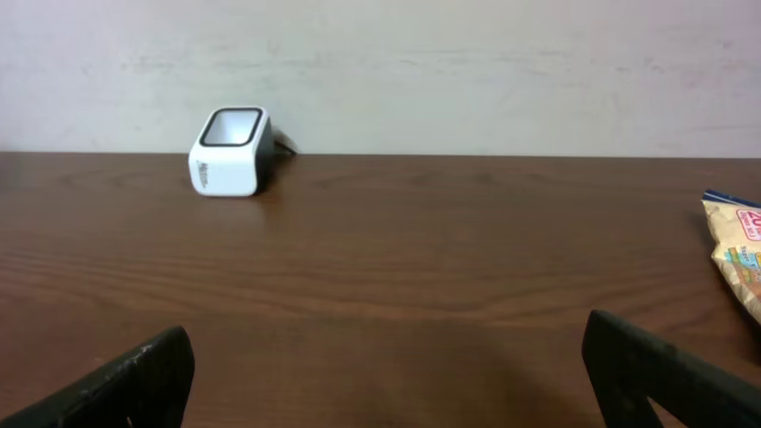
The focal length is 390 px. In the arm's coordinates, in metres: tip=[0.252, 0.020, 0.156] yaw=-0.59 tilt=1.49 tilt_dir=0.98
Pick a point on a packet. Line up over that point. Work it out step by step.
Packet: pixel (733, 213)
Going straight down, the gripper lands: below the picture
Error right in the picture ≈ 0.345 m
Error up in the picture ≈ 0.263 m
Picture right, in the arm's axes = (cos(yaw), sin(yaw)) = (cos(-0.59), sin(-0.59)) = (0.831, -0.556)
Picture up, in the arm's axes = (-sin(yaw), cos(yaw)) = (0.556, 0.831)
Move = error right * picture right + error up * picture up = 0.345 * (0.831, -0.556) + 0.263 * (0.556, 0.831) = (0.433, 0.027) m
Goal = tip + move = (0.252, 0.020) + (0.433, 0.027) = (0.685, 0.047) m
Distance to move = sqrt(0.433^2 + 0.027^2) = 0.434 m
Lined up already (within 0.02 m)? 0.434 >= 0.02, so no
